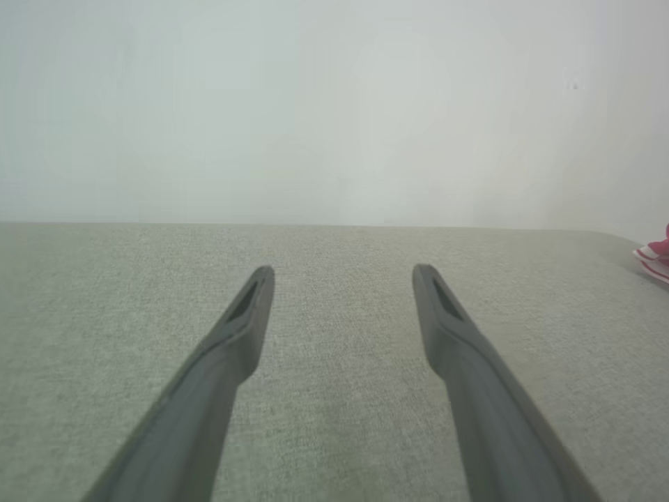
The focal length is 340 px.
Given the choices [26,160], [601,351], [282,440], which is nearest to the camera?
[282,440]

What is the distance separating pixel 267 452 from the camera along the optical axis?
0.13 meters

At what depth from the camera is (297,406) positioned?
146mm

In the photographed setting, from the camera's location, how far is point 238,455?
0.407ft

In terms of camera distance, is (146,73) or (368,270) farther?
(146,73)

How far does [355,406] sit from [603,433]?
0.428 feet

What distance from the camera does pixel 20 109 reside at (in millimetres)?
357

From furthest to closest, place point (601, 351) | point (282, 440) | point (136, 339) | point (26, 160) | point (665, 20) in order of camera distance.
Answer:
point (665, 20) → point (26, 160) → point (601, 351) → point (136, 339) → point (282, 440)

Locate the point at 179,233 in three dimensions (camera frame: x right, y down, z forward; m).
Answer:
(-0.128, -0.015, 0.280)

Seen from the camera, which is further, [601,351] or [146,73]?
[146,73]

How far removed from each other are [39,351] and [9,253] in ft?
0.38

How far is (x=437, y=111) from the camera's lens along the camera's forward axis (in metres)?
0.51

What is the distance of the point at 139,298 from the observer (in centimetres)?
19.2

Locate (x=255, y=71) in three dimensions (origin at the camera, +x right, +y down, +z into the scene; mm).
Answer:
(-96, -218, 416)

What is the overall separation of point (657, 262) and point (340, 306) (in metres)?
0.39

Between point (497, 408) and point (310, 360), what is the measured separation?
12.0cm

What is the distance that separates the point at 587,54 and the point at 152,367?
0.74 m

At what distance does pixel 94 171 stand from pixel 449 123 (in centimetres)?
49.5

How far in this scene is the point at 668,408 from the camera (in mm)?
183

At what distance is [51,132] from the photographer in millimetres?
376

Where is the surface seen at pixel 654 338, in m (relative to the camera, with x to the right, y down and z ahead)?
(0.250, 0.068, 0.247)

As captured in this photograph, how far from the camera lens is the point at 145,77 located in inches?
15.09

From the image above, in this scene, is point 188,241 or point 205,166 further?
point 205,166
